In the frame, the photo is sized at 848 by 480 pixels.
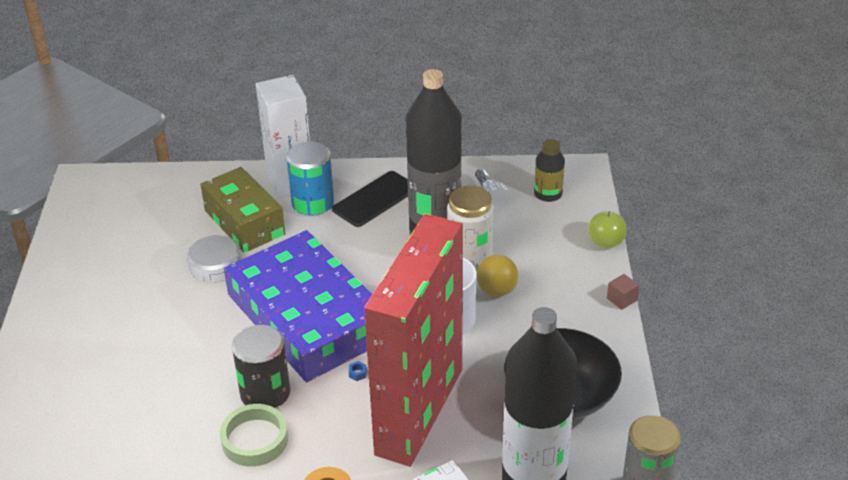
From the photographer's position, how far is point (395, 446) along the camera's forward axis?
1.700 metres

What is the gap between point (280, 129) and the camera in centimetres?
208.3

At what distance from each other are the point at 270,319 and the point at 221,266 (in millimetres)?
179

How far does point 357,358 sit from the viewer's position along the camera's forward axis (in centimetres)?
187.6

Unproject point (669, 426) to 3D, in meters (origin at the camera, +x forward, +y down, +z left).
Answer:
(1.607, 0.241, -0.317)

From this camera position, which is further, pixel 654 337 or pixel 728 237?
pixel 728 237

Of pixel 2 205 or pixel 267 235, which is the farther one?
pixel 2 205

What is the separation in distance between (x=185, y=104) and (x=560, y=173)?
1.717 m

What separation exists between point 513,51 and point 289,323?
2055 millimetres

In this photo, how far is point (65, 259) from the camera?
2.058m

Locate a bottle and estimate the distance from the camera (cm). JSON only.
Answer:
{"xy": [538, 402], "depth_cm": 153.3}

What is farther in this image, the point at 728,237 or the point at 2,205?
the point at 728,237

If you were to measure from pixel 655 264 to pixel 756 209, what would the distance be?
34.9 centimetres

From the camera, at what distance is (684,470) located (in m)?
2.527

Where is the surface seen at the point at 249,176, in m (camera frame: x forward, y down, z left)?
(2.118, -0.108, 0.297)

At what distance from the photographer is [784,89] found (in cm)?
355.3

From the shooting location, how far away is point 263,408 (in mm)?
1772

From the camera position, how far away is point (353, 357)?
1.873 metres
